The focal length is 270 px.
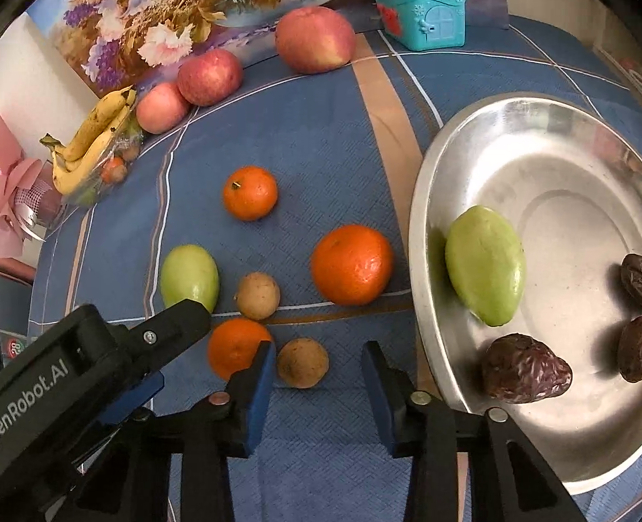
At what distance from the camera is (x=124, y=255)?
0.728 ft

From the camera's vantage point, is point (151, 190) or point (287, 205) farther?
point (151, 190)

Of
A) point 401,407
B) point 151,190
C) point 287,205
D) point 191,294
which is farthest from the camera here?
point 151,190

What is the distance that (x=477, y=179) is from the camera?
131 mm

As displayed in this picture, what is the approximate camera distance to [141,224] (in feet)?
0.739

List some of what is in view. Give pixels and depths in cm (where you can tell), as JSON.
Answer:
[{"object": "small brown fruit", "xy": [302, 363], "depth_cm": 11.8}, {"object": "teal toy house", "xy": [419, 13]}, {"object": "green fruit", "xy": [484, 265], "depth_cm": 9.5}, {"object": "metal plate", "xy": [417, 224], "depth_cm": 10.9}]

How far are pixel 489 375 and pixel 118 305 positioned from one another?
0.963 ft

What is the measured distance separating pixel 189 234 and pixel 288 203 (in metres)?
0.088

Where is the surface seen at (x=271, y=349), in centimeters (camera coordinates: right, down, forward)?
(-2.1, 3.7, 10.8)

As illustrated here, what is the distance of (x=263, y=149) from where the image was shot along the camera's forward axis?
194 mm

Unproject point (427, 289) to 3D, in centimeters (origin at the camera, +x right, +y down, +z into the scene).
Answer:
(4.2, 1.1, 10.0)

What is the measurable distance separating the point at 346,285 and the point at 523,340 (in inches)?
3.33

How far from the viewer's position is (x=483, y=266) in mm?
96

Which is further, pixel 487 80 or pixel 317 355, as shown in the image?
pixel 487 80

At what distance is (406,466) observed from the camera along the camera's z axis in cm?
10.1

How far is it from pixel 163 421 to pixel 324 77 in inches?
10.60

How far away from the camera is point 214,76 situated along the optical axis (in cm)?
22.0

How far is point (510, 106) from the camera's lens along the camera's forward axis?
0.115 metres
